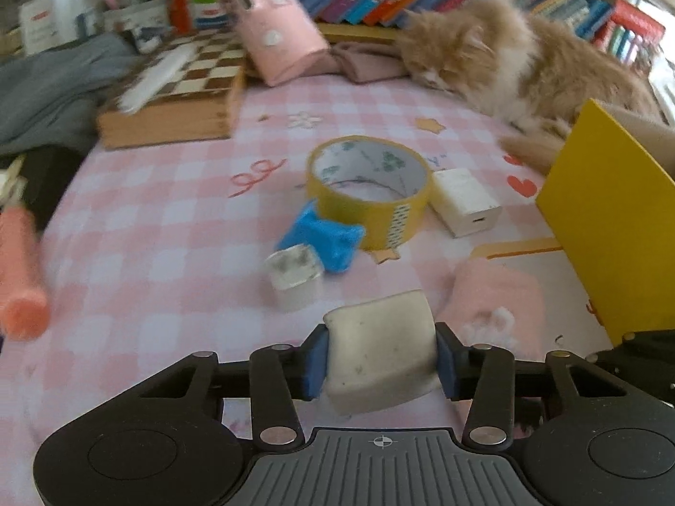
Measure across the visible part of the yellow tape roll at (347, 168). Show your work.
Actual span ≈ 8.1 cm
Opposite edges: (307, 181), (426, 205)
Span in the image = √((426 - 307)² + (205 - 181)²) = 121 px
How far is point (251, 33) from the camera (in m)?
0.329
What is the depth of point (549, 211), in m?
0.300
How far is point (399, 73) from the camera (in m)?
0.457
